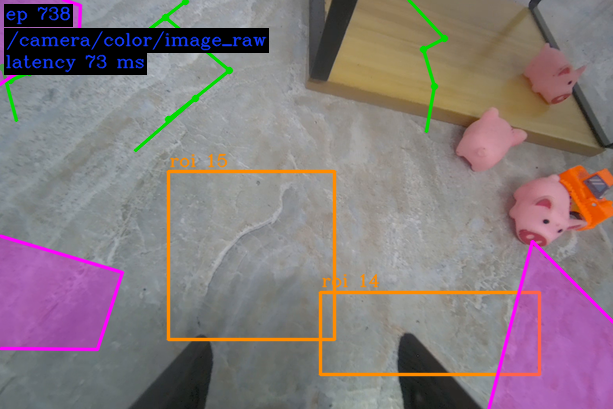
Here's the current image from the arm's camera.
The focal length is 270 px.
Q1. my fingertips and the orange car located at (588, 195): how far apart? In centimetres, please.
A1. 24.1 cm

